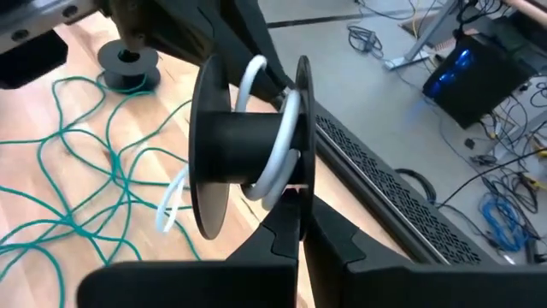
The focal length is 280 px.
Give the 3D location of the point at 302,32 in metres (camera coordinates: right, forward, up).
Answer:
(0.224, 2.179, 0.971)

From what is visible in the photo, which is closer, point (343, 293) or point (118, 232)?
point (343, 293)

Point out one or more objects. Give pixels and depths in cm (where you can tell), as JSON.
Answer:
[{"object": "white cord", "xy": [275, 158]}, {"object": "black spool", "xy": [244, 136], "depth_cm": 10.1}]

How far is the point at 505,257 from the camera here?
1.373 m

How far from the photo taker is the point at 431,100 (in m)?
2.131

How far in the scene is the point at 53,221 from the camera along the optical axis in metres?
0.237

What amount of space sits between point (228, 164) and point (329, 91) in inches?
70.48

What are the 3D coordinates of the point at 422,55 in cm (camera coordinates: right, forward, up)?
(140.0, 259.0, 94.9)

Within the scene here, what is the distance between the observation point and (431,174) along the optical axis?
1603 millimetres

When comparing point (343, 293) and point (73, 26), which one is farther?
point (73, 26)

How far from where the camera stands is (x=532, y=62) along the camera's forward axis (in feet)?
5.591

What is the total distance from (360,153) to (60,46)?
63.0 centimetres

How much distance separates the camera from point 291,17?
89.93 inches

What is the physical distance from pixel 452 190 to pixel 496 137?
2.650 feet

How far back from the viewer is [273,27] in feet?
6.869

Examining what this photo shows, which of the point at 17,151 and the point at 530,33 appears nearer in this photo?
the point at 17,151

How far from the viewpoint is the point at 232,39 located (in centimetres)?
12.1

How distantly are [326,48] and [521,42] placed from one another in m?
1.233
